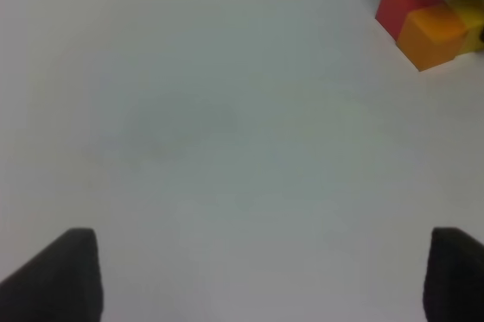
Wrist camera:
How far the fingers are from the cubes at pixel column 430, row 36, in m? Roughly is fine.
0.37
